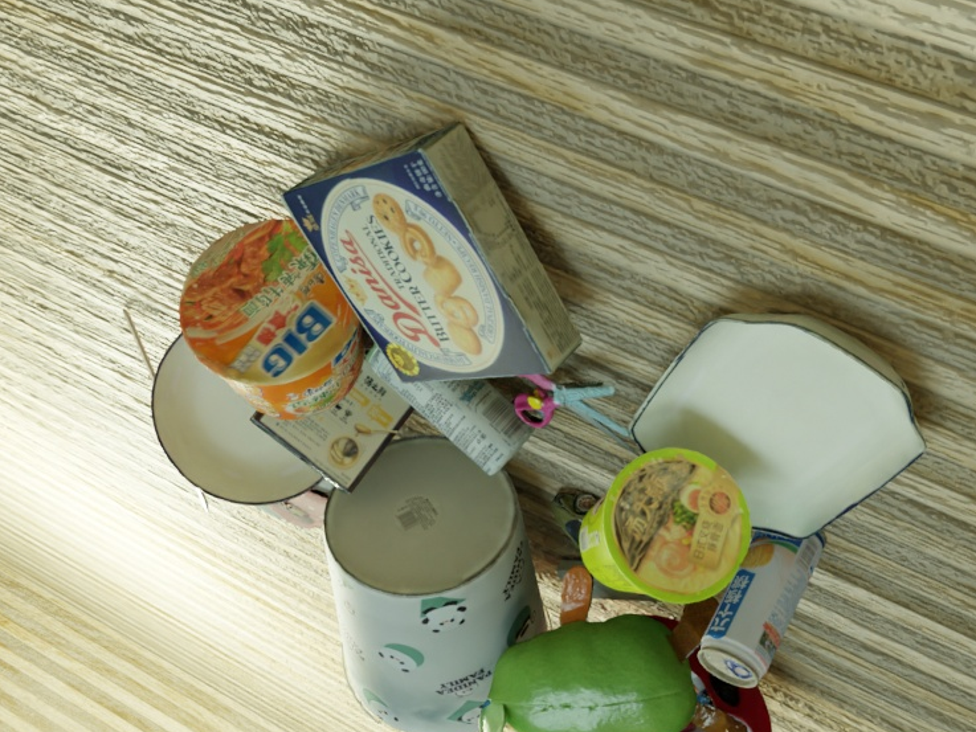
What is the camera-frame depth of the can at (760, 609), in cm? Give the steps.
Opposite edges: (788, 538), (723, 681)
Real size across the view: about 12.3 cm
Size in pixels = sqrt((788 - 723)^2 + (681 - 538)^2) = 157 px
Focal length: about 1220 px
Depth = focal length * real size / size in pixels = 1220 * 12.3 / 157 = 95.6 cm
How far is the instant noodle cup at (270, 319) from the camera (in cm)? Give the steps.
Opposite edges: (214, 242), (327, 407)
Real size across the view: about 16.9 cm
Size in pixels = sqrt((327 - 214)^2 + (407 - 242)^2) = 200 px
Depth = focal length * real size / size in pixels = 1220 * 16.9 / 200 = 103.1 cm
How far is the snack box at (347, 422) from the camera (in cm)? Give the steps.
Opposite edges: (259, 428), (368, 348)
Real size across the view: about 12.4 cm
Size in pixels = sqrt((368 - 259)^2 + (428 - 348)^2) = 135 px
Depth = focal length * real size / size in pixels = 1220 * 12.4 / 135 = 112.1 cm
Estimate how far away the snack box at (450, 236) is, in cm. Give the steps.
Opposite edges: (368, 154), (490, 379)
Real size across the view: about 18.6 cm
Size in pixels = sqrt((490 - 368)^2 + (379 - 154)^2) = 256 px
Depth = focal length * real size / size in pixels = 1220 * 18.6 / 256 = 88.6 cm
